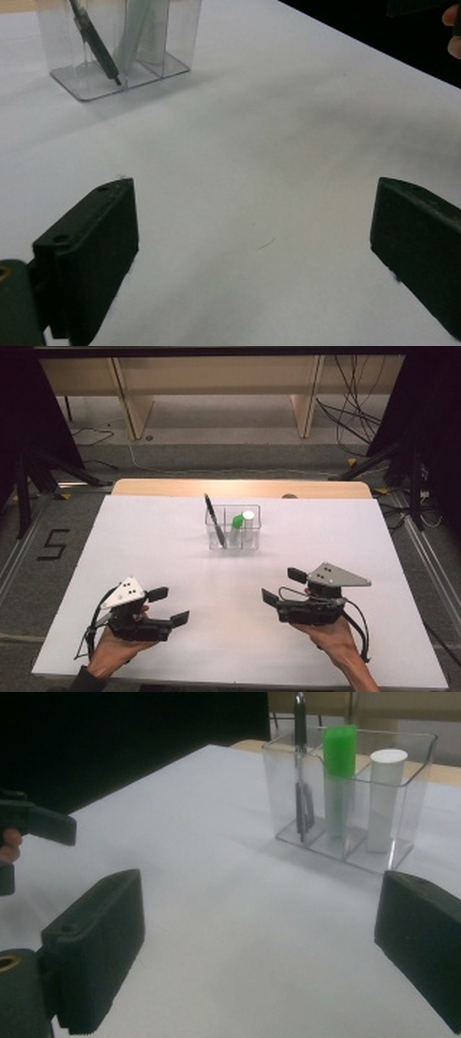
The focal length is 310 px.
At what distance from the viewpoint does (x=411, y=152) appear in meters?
0.32

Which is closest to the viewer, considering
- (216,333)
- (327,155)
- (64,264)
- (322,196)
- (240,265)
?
(64,264)

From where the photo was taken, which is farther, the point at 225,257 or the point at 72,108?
the point at 72,108

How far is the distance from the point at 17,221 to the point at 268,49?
0.36 metres

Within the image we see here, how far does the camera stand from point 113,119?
25.3cm

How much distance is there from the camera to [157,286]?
165 mm

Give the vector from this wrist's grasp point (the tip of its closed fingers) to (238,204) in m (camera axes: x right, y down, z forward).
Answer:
(-0.004, 0.014, 0.106)

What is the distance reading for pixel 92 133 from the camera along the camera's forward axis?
9.31 inches

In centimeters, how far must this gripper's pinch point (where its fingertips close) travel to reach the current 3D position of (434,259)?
5.7

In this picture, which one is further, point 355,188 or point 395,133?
point 395,133

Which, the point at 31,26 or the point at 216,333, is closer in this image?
the point at 216,333

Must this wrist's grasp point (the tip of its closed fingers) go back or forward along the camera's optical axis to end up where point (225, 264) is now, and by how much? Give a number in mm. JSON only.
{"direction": "forward", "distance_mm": 70}

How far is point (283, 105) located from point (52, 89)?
0.708ft

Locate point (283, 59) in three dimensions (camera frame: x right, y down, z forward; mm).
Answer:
(70, -150, 414)

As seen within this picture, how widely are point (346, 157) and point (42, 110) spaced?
259 millimetres

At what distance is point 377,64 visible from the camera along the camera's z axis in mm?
484

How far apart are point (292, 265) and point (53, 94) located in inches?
9.13

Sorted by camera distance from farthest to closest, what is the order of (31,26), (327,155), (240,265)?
(31,26) > (327,155) > (240,265)

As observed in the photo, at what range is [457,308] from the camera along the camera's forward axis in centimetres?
6.9

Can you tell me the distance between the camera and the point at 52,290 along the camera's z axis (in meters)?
0.06

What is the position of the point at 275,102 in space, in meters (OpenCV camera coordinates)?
(0.048, -0.074, 0.330)

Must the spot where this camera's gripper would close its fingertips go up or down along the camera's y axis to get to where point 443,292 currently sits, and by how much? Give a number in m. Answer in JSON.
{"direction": "down", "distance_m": 0.020}

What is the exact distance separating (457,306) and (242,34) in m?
0.45

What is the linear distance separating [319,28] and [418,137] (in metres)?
0.30

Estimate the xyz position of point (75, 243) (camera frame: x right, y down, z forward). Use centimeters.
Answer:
(-3.2, 1.5, 6.5)

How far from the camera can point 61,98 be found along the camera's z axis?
0.26 meters

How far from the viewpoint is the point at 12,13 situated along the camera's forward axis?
34.2cm
